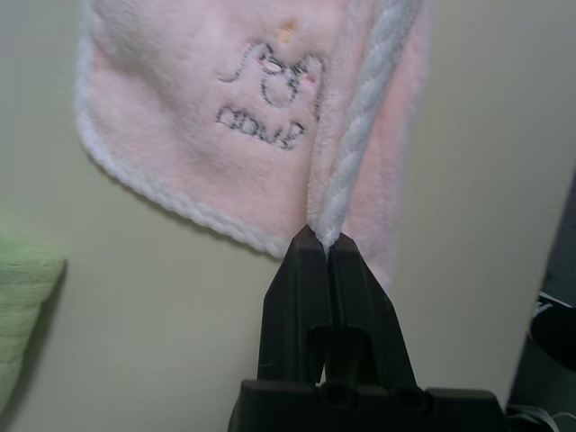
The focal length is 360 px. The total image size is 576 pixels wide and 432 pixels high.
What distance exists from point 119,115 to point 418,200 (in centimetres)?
15.8

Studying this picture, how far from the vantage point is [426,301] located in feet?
0.674

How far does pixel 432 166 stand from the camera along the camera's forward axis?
7.49 inches

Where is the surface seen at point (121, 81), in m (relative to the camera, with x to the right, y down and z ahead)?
(-0.079, -0.065, 0.168)

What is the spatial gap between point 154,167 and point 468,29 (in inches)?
6.79

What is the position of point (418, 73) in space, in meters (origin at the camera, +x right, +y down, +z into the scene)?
(0.065, -0.073, 0.177)

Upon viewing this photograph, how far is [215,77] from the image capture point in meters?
0.163

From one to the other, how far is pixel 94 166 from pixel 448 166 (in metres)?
0.182

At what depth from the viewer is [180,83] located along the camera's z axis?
0.162m

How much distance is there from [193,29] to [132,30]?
0.026m

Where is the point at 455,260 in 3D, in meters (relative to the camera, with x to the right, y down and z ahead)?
(0.096, 0.024, 0.203)

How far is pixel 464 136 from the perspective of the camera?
189mm

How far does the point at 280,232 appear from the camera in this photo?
7.06 inches

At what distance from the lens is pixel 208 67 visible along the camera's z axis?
0.162 meters

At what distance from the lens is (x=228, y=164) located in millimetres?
172

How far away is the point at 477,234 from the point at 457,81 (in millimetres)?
85

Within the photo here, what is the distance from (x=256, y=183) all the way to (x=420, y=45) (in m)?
0.107

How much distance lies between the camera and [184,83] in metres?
0.162
